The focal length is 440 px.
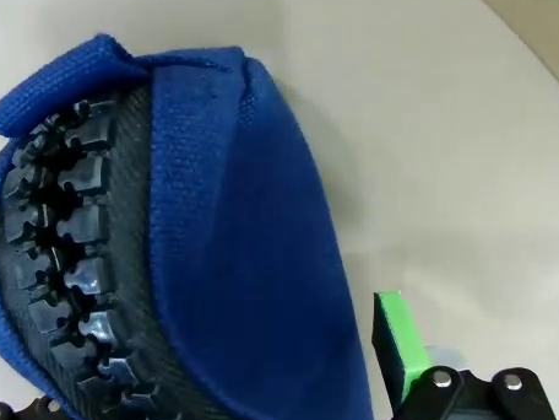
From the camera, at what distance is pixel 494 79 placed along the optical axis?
157 mm

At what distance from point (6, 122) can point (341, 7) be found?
11.1 centimetres

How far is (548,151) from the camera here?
172 mm

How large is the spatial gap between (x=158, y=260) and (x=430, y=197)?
11.9cm

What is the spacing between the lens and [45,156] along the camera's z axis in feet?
0.257

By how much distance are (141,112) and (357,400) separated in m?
0.105

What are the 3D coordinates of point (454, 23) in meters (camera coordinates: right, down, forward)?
(0.066, -0.068, 0.147)

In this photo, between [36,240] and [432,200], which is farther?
[432,200]

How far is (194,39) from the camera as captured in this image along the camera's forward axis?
0.134 meters

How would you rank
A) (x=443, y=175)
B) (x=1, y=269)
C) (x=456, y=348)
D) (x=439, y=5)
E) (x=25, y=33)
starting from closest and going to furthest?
1. (x=1, y=269)
2. (x=25, y=33)
3. (x=439, y=5)
4. (x=443, y=175)
5. (x=456, y=348)

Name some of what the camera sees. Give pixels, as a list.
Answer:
- navy pouch [220, 230]

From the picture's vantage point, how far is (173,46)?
5.26 inches

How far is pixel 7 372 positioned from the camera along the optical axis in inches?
6.19

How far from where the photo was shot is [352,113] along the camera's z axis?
0.151 m

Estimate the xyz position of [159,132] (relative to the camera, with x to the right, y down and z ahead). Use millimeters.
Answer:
(-22, -15, 81)

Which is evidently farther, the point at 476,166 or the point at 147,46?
the point at 476,166

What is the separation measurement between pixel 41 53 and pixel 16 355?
0.323 ft

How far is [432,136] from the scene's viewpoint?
0.522ft
